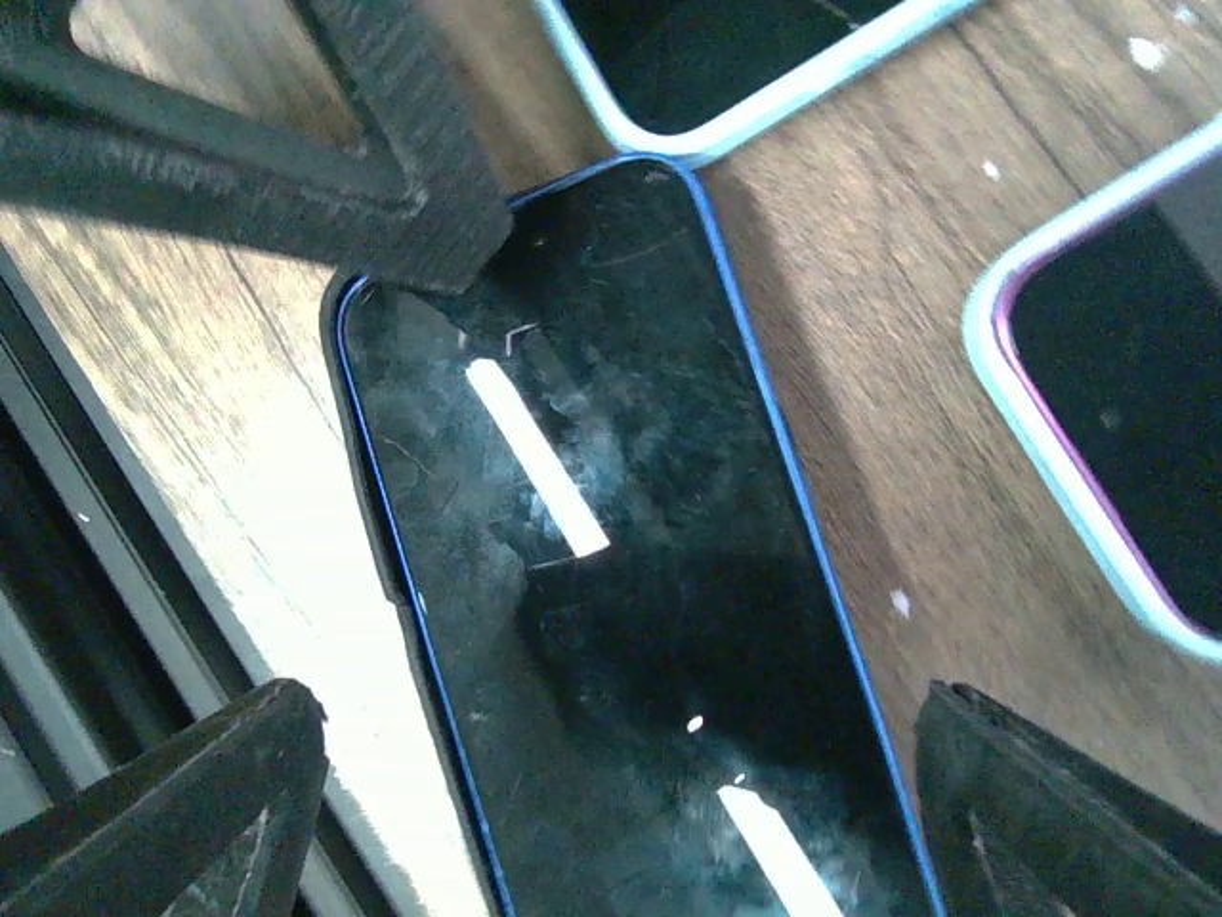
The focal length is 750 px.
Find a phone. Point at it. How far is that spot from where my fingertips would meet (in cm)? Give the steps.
Where the fingertips would meet: at (619, 727), depth ≈ 9.5 cm
Phone: at (600, 545), depth ≈ 12.7 cm
Forward = object depth - fingertip depth = 12.7 - 9.5 = 3.2 cm
Right of the fingertips ≈ -0.3 cm
Down from the fingertips ≈ -2.0 cm
Total distance = √(forward² + right² + down²) = √(3.2² + (-0.3)² + (-2.0)²) = 3.8 cm
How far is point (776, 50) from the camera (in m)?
0.125
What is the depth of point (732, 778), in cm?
12.3
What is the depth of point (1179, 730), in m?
0.127
